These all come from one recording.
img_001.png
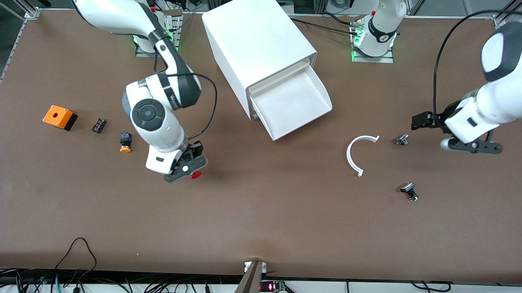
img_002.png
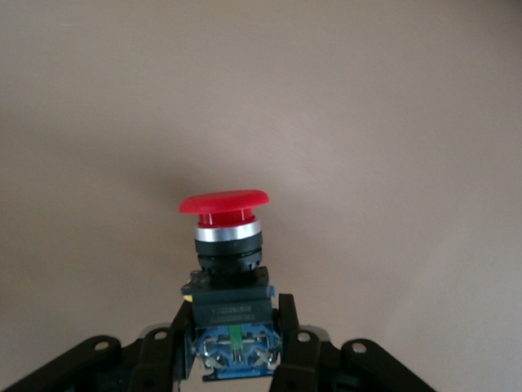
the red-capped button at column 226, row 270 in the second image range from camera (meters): 0.134
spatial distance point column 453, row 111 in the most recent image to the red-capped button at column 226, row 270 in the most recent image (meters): 0.305
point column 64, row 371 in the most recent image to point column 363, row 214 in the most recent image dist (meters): 0.289
